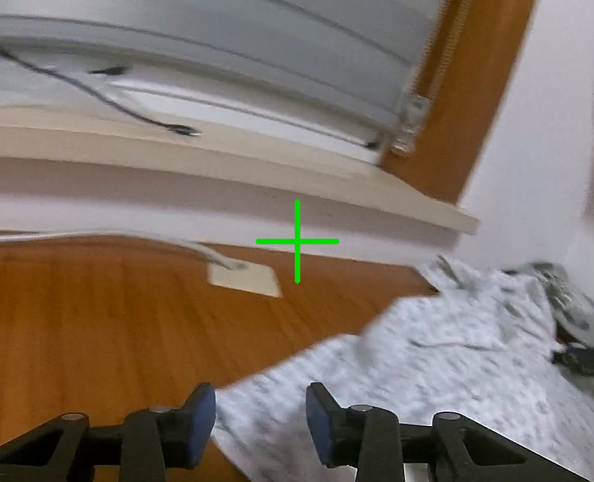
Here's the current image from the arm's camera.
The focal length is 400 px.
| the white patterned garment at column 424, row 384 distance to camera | 308 mm |
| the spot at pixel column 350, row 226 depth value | 503 mm |
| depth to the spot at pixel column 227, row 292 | 350 mm |
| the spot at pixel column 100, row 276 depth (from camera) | 301 mm |
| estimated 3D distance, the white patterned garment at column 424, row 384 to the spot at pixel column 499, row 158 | 436 mm |
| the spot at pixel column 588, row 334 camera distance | 622 mm |
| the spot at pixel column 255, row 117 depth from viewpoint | 475 mm |
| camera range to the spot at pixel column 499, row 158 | 583 mm |
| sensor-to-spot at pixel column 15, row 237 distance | 281 mm |
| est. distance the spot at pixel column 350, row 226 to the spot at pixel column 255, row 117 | 178 mm |
